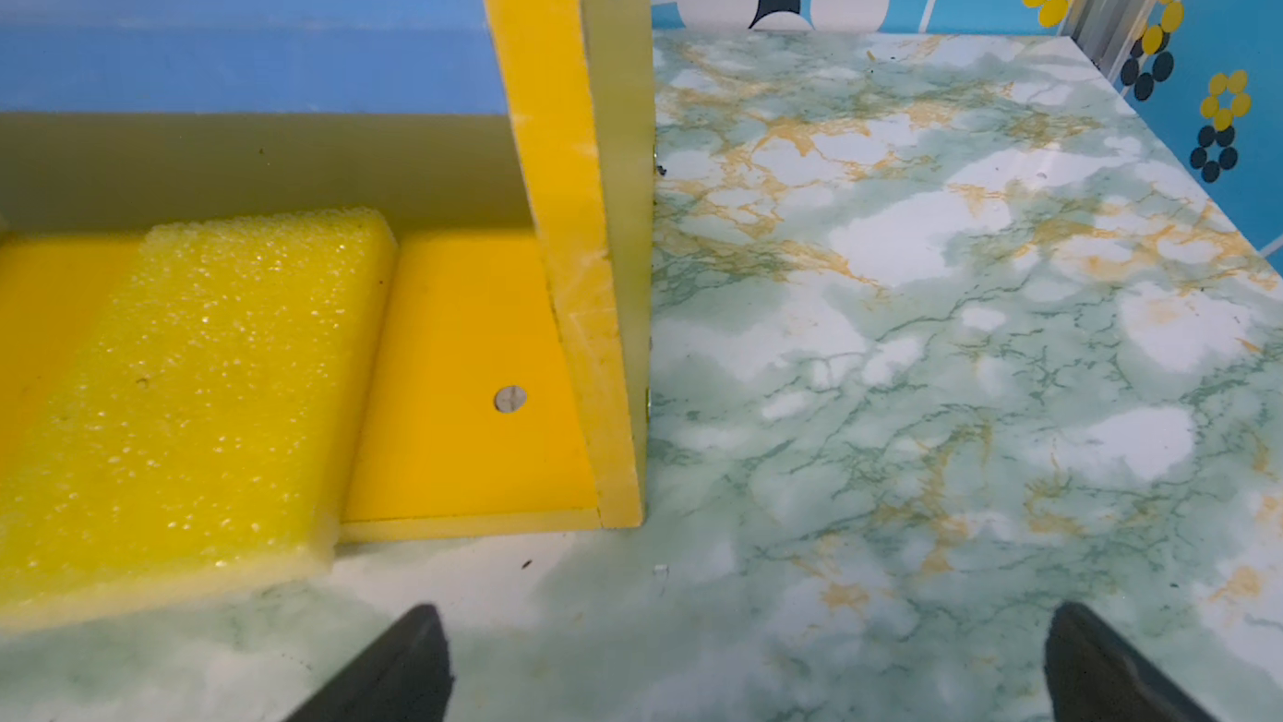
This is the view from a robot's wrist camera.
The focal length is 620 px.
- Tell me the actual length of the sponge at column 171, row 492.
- My estimate is 4.4 inches.
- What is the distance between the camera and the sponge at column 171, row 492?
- Looks like 5.9 inches.
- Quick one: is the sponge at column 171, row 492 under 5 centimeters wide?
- No.
